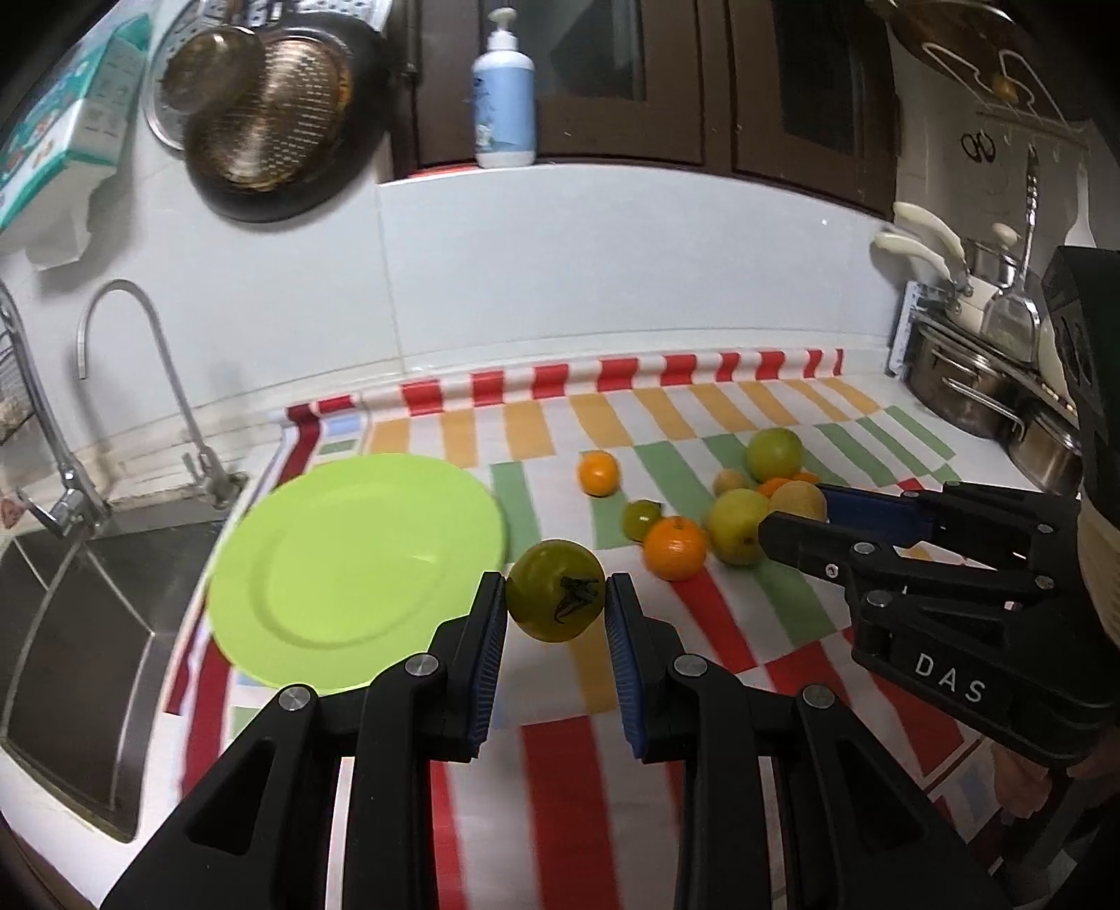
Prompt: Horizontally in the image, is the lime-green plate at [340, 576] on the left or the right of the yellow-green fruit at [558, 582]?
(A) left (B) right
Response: (A)

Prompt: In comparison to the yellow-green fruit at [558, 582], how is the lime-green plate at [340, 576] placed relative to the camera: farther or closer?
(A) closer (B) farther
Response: (B)

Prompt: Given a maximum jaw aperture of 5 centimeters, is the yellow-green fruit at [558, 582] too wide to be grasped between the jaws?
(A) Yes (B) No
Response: (B)

